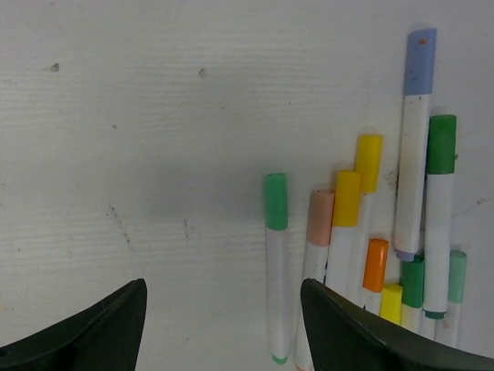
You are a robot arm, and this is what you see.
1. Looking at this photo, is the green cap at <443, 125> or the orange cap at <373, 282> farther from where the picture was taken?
I think the orange cap.
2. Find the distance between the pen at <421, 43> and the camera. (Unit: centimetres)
The pen at <421, 43> sits about 17.6 cm away.
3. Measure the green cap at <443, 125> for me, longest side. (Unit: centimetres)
About 3.0 cm, I think.
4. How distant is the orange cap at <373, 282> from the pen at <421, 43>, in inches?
My estimate is 5.1 in.
